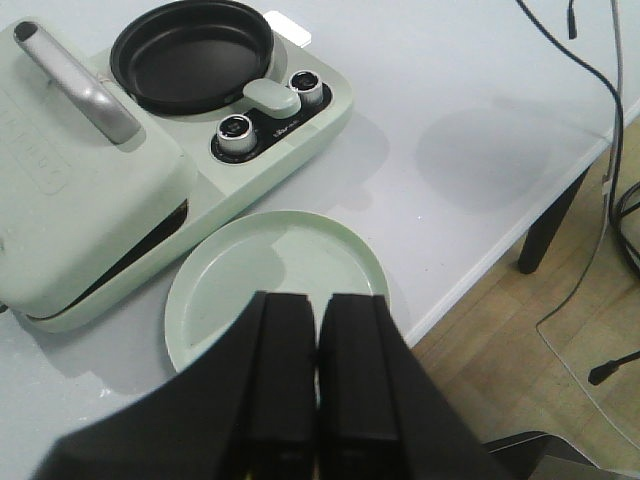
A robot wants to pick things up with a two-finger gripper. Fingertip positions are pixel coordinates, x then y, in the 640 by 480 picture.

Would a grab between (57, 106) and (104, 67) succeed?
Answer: Yes

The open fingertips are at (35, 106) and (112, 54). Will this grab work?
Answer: Yes

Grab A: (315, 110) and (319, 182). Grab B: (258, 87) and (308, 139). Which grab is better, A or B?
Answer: B

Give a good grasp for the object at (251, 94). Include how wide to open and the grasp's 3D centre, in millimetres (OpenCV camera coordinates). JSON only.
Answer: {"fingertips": [[241, 94], [299, 145]], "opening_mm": 89, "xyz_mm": [-47, -89, 443]}

